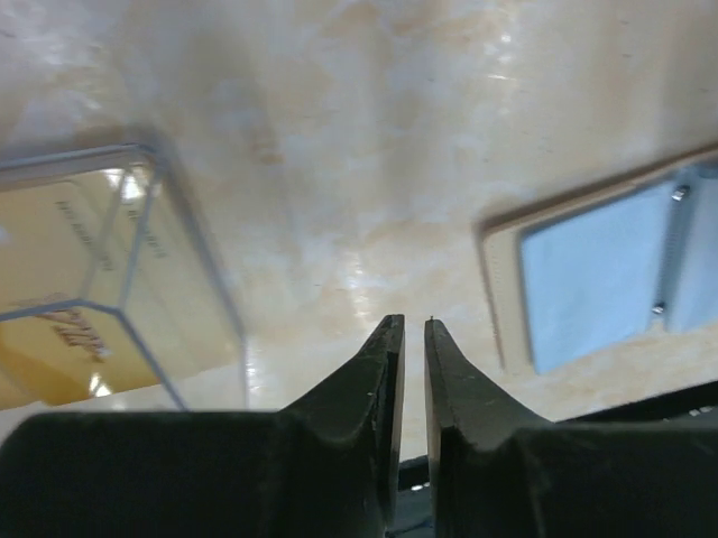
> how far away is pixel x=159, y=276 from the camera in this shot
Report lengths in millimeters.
155mm
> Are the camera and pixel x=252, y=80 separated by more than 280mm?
No
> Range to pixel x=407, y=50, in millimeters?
129mm
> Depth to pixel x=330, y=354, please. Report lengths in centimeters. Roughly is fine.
21cm
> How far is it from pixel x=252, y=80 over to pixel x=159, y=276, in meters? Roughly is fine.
0.07m
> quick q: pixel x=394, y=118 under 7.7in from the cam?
Yes
